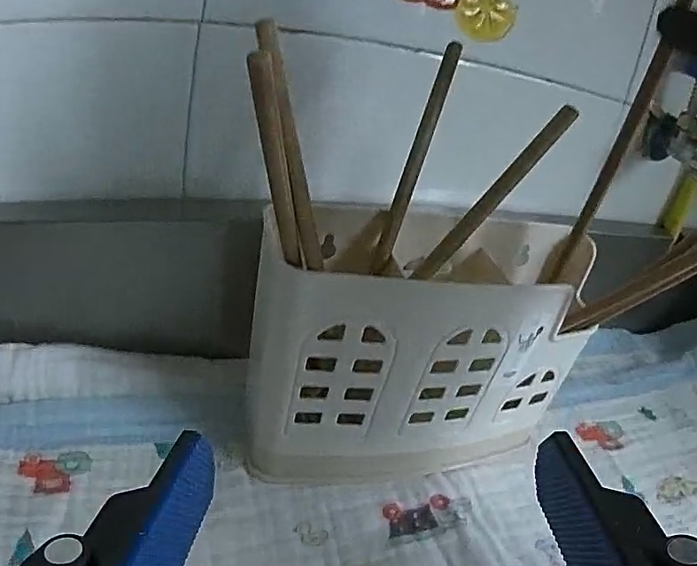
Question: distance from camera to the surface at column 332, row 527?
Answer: roughly 27.3 cm

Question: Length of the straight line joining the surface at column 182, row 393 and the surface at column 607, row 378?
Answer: roughly 35.0 cm

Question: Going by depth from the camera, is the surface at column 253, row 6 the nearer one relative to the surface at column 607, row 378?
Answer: yes

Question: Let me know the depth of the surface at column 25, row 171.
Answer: roughly 27.7 cm

